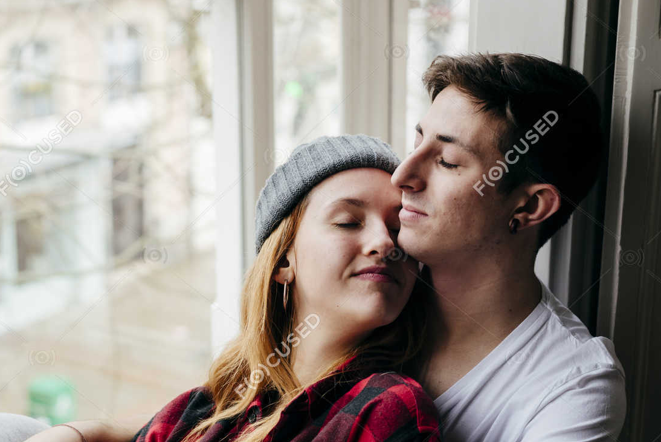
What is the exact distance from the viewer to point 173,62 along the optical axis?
8.80 feet

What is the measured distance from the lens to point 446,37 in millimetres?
2614

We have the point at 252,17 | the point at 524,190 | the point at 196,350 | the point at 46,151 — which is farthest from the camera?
the point at 196,350

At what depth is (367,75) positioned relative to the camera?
2.68 m

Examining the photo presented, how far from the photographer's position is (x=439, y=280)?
153 centimetres

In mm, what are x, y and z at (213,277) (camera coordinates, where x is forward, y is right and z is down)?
(3340, -410, 200)

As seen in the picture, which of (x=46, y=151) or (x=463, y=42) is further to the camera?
(x=463, y=42)

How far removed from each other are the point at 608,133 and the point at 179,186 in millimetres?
1785

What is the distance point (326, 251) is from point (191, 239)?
5.95 feet

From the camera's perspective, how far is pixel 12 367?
3208 mm

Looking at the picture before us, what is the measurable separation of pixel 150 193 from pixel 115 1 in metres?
0.71

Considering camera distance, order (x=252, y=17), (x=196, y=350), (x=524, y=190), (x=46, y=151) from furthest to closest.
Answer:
1. (x=196, y=350)
2. (x=252, y=17)
3. (x=46, y=151)
4. (x=524, y=190)

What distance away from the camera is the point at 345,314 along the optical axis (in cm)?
146

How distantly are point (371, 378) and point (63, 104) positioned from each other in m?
2.10

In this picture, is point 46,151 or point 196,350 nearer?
point 46,151

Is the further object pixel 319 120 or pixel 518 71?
pixel 319 120

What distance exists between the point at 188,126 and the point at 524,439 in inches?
76.5

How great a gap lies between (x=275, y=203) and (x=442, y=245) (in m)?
0.29

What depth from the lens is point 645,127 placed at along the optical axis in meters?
1.59

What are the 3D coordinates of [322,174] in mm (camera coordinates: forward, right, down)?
(1509, -13, -73)

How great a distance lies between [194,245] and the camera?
328 centimetres

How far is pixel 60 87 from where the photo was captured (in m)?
3.15

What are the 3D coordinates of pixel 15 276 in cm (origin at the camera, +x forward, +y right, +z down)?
(315, -104, 18)
